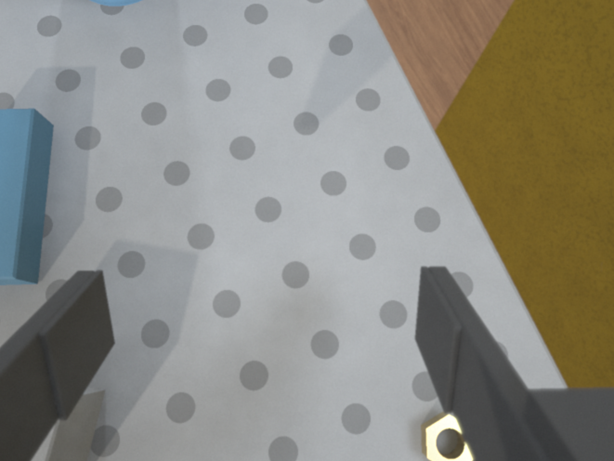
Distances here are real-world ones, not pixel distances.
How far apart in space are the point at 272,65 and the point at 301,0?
35 mm

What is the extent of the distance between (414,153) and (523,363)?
0.298 feet

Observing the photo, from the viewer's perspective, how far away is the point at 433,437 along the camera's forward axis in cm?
16.5

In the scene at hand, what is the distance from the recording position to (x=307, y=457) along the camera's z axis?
171 mm

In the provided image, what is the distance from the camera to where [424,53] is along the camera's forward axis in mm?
1242

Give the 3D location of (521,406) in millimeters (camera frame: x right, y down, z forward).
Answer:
(33, 27, 75)

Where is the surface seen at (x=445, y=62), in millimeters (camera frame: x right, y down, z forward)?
(356, -431, 1236)

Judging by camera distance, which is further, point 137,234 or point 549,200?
point 549,200

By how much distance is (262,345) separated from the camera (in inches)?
7.08

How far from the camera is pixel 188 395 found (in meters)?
0.176

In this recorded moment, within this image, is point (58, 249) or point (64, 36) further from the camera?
point (64, 36)

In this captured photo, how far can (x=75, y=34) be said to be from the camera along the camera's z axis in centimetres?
21.0

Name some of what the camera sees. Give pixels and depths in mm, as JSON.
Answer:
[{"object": "nut", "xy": [430, 447], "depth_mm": 164}, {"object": "block", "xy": [11, 194], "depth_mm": 176}]

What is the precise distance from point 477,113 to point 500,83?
0.314ft

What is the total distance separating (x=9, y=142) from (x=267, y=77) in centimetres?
10.2

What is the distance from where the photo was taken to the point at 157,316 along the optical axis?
182 mm

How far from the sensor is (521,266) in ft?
2.847

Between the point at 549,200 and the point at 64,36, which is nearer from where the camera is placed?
the point at 64,36
